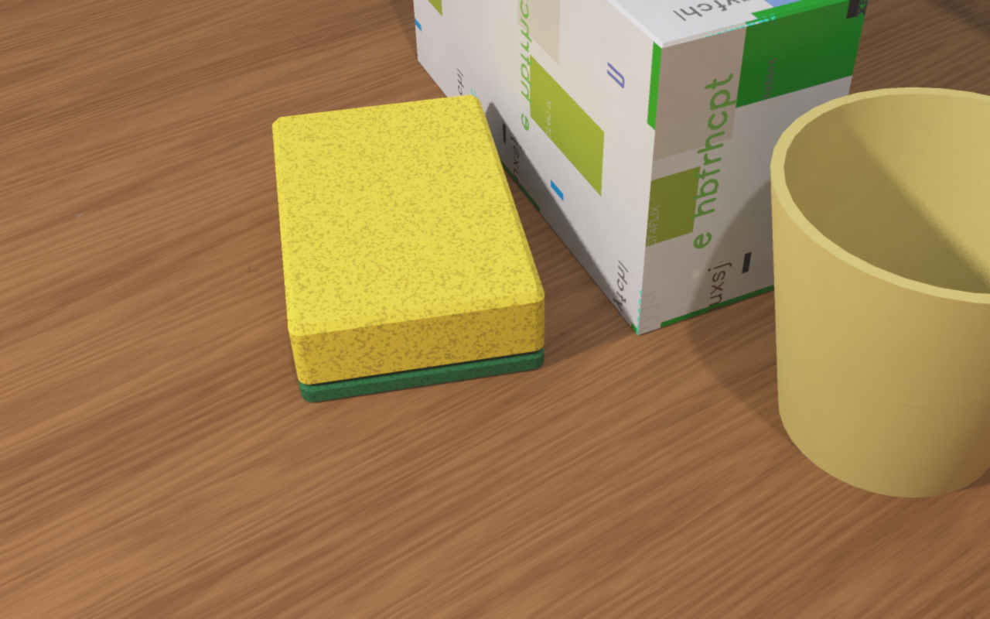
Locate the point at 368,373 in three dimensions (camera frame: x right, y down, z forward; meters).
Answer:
(-0.034, 0.017, 0.314)

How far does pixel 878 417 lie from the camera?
26.8 centimetres

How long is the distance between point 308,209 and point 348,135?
0.039 m

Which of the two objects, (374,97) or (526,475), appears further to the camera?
(374,97)

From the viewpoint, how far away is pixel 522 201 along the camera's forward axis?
1.263ft

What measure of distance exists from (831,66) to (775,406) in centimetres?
9.1

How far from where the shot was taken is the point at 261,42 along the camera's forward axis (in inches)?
18.47

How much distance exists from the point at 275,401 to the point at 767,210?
0.147m

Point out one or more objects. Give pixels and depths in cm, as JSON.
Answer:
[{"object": "cup", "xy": [866, 327], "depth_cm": 24.9}]

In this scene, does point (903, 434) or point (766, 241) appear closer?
point (903, 434)

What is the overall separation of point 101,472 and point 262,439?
0.042 metres

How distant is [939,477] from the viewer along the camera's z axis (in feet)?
0.925

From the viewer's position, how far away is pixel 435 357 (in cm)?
31.5

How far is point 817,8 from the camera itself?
285mm

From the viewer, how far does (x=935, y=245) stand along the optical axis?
0.308 metres

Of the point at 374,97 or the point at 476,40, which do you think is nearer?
the point at 476,40

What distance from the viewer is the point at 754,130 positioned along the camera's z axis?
30.2 centimetres

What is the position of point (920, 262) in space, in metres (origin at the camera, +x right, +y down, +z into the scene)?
(0.115, -0.013, 0.312)
